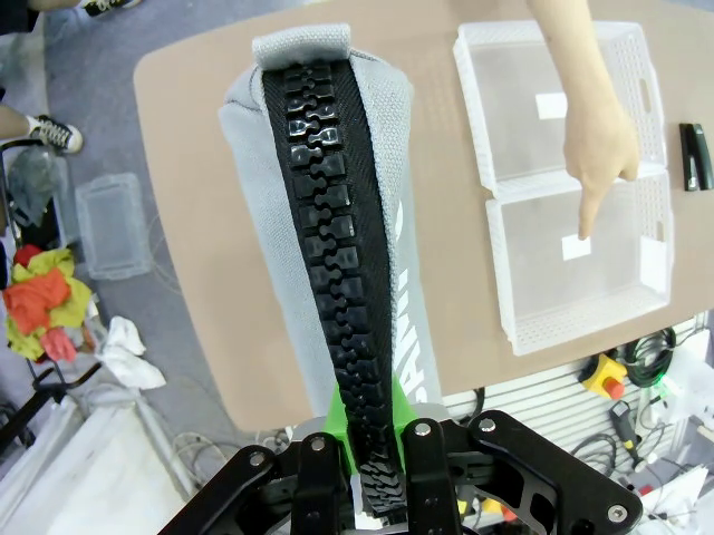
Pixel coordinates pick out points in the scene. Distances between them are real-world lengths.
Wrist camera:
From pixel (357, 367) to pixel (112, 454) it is 165.5 centimetres.
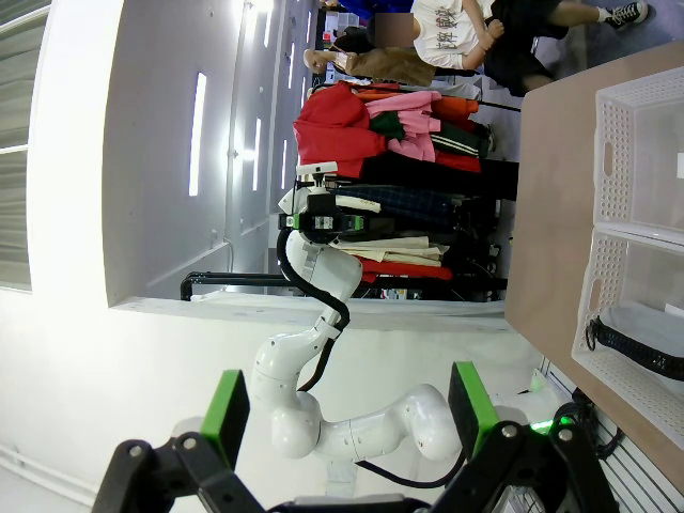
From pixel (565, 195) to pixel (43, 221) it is 238.1 centimetres.
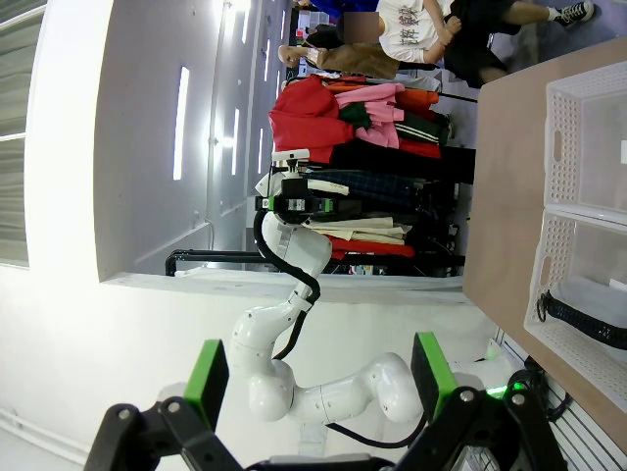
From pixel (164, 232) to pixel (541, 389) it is 286.5 centimetres.
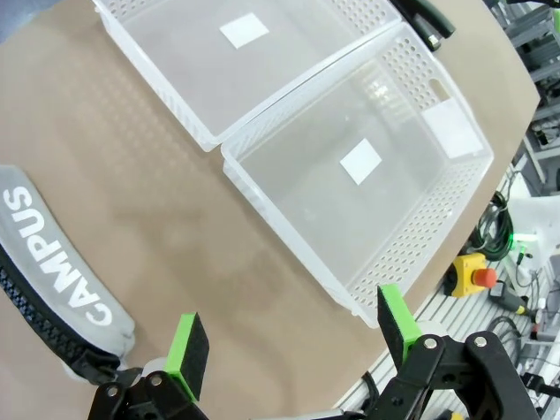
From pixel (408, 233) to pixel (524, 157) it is 226.1 centimetres.
